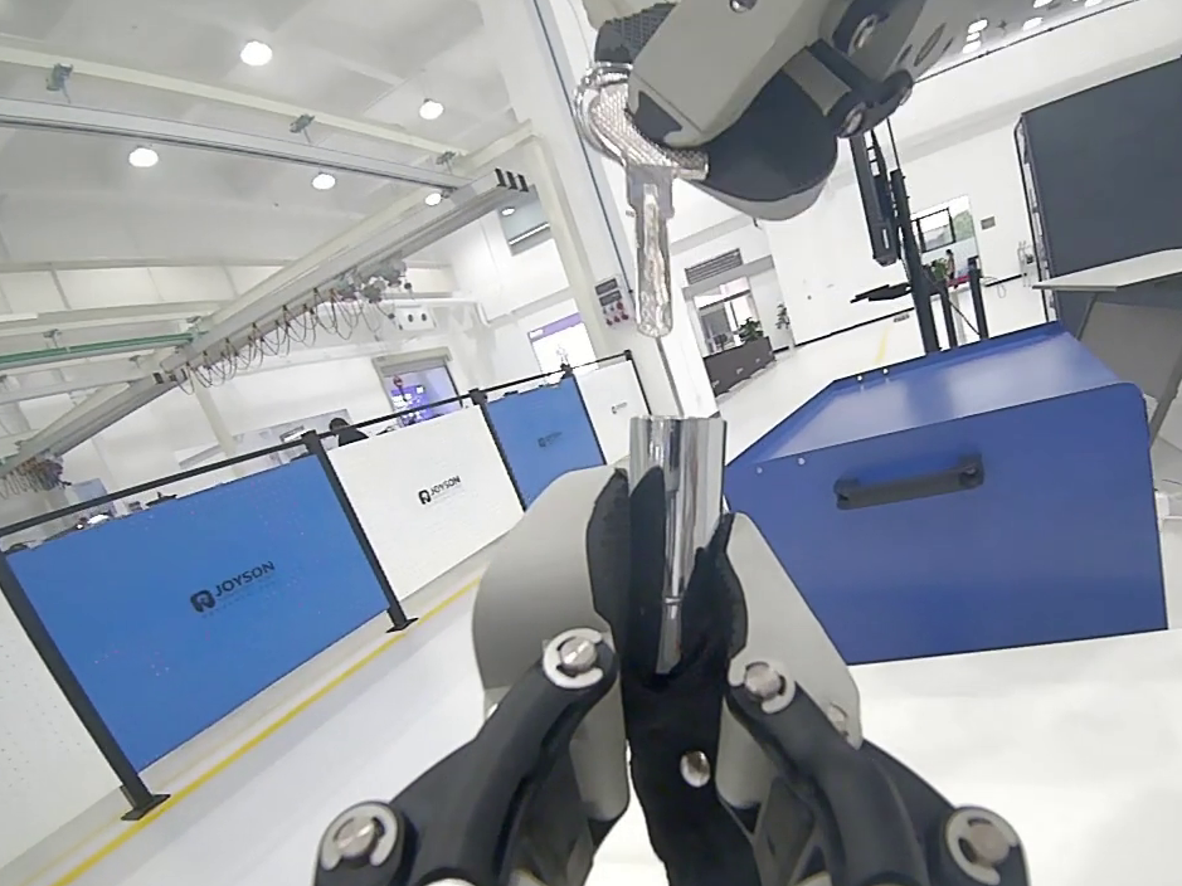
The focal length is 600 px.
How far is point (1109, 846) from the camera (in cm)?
34.9
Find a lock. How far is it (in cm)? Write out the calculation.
Pixel: (679, 512)
Endpoints: (676, 417), (676, 660)
Size in the image = 660 − 417 = 243 px
Physical size ≈ 4.7 cm
Distance = focal length × physical size / size in the image = 600 × 4.7 / 243 = 11.6 cm
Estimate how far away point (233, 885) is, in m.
1.65
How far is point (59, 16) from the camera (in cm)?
286.7
